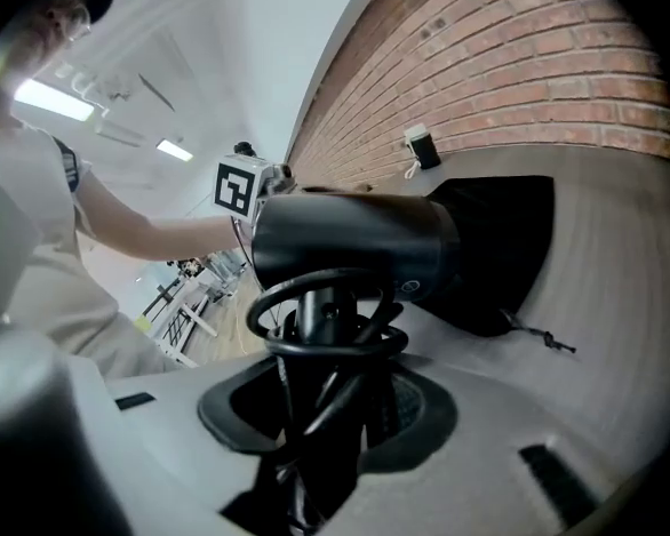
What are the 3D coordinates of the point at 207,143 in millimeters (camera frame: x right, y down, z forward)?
(-2817, -2772, 2718)

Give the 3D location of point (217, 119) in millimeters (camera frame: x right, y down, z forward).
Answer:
(-2383, -3061, 2377)

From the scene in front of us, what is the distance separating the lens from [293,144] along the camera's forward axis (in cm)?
205.8

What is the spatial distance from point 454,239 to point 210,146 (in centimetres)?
478.1

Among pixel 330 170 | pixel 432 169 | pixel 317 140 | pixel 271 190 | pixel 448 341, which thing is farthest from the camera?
pixel 330 170

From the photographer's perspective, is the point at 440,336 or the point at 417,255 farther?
the point at 440,336

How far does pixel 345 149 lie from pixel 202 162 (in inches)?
149.81

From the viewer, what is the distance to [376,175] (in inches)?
44.41

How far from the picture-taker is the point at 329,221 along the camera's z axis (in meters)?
0.085

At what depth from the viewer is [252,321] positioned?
0.282 ft

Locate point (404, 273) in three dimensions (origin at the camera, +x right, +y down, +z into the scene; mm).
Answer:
(38, 3, 92)

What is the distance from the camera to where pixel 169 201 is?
2805 millimetres

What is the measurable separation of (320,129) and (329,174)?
563mm

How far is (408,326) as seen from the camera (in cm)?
17.9

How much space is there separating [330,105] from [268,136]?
5.827 feet

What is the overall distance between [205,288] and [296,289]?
13.923ft

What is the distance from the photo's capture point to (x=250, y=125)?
2.324 metres

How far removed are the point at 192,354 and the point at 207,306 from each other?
182.1cm

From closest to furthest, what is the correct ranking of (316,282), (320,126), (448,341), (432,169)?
(316,282)
(448,341)
(432,169)
(320,126)

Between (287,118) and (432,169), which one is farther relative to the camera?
(287,118)

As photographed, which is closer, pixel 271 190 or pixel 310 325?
pixel 310 325

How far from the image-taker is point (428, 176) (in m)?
0.483

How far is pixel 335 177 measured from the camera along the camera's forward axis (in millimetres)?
1733
